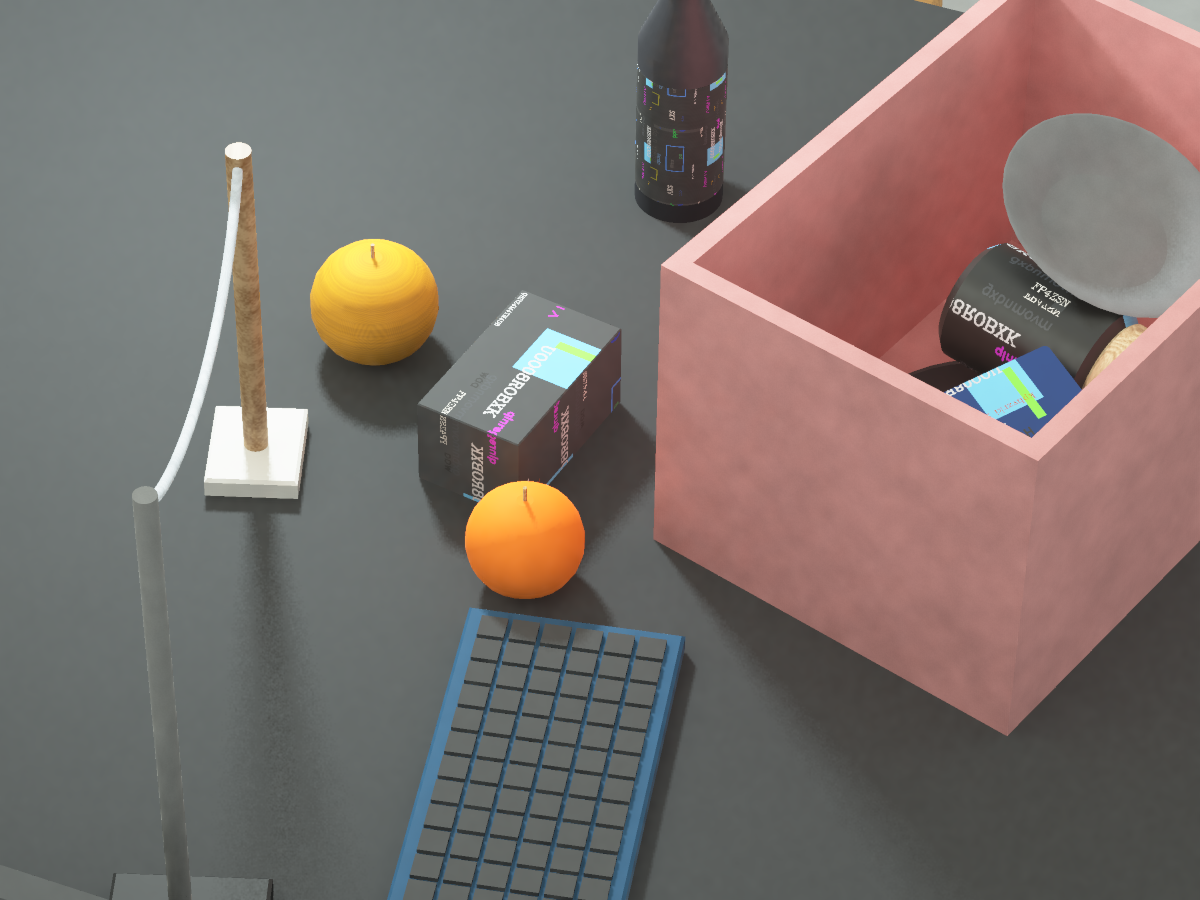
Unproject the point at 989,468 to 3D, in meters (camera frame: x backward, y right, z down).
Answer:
(-2.325, 0.215, 0.010)

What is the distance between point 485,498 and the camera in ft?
8.217

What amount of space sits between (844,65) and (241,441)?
1.834ft

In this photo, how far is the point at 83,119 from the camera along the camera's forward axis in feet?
9.357

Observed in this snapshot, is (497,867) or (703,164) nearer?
(497,867)

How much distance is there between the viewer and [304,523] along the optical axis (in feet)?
8.428

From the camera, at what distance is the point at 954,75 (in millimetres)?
2584

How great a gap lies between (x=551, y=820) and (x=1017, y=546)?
30.4cm

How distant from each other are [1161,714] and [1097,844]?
111 millimetres

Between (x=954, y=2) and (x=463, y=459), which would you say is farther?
(x=954, y=2)

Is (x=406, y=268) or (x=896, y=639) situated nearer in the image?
(x=896, y=639)

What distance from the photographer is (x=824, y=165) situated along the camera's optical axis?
2.494m

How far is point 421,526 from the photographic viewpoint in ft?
8.426

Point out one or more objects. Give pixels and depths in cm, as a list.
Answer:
- plate (1106, 211): 252.3 cm

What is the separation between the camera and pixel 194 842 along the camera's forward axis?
93.70 inches

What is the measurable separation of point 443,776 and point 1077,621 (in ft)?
1.254

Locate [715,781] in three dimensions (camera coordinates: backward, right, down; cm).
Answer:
(-241.8, 6.6, 19.0)

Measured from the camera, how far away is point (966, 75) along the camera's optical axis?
259.8 cm
